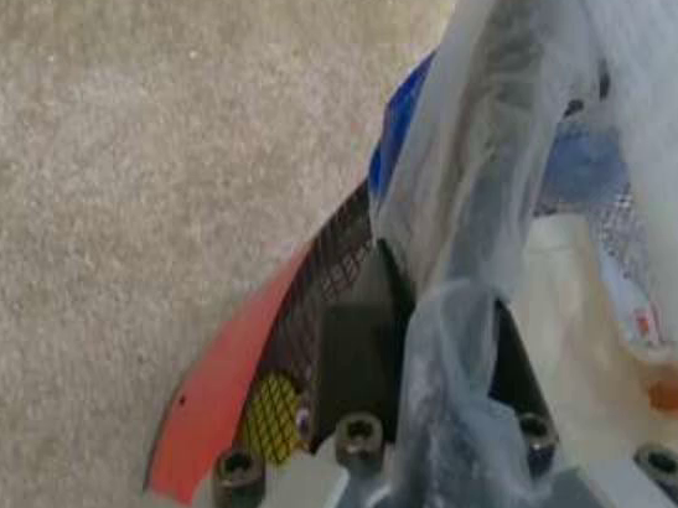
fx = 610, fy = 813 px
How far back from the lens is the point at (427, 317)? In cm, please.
10.5

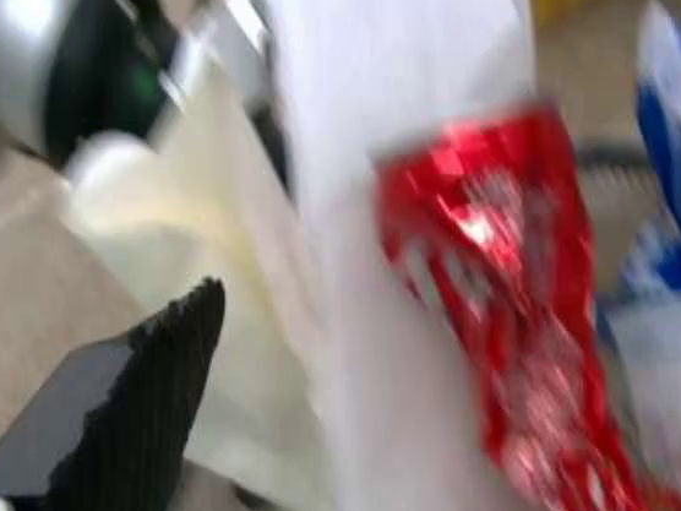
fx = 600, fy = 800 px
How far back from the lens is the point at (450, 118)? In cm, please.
19.3

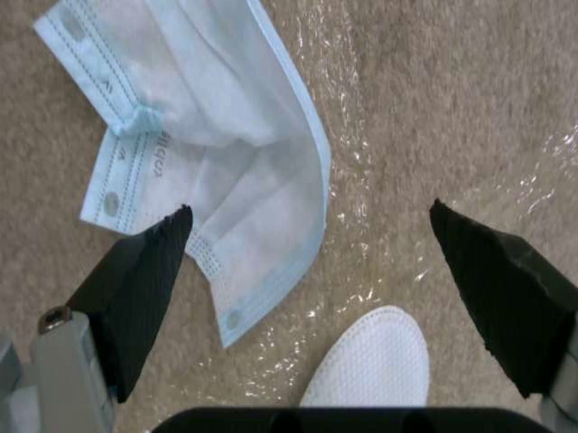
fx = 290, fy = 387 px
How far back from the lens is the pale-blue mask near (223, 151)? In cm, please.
14.3

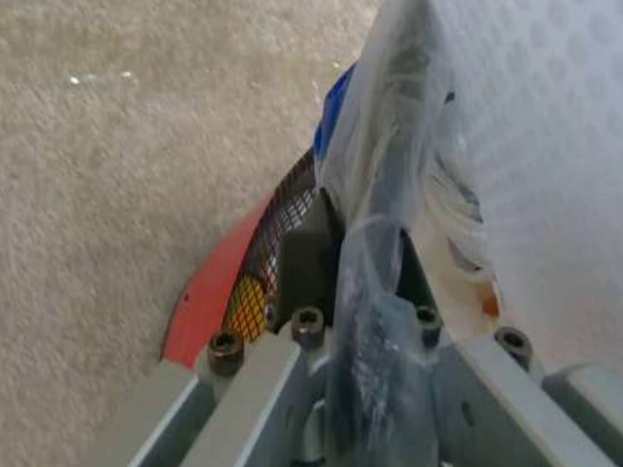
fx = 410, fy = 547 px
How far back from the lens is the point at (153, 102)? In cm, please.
34.4

